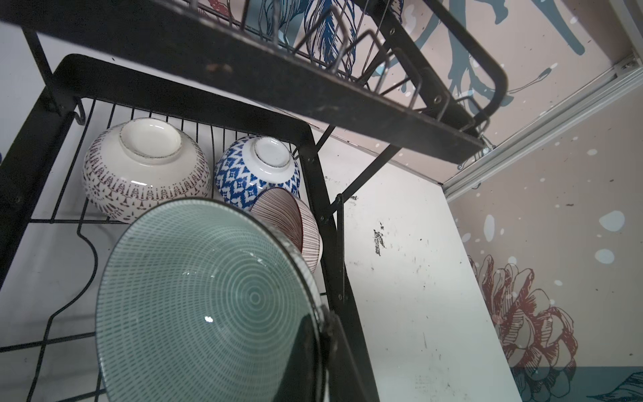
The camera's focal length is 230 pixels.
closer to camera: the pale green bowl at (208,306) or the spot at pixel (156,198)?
The pale green bowl at (208,306).

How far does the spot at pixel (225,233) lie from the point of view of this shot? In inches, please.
4.8 in.

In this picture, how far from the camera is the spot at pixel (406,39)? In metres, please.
0.202 m.

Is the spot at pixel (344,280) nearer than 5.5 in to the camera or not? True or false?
False.

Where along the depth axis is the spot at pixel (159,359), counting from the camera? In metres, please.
0.118 m.

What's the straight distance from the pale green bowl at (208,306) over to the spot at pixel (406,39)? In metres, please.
0.250 m.

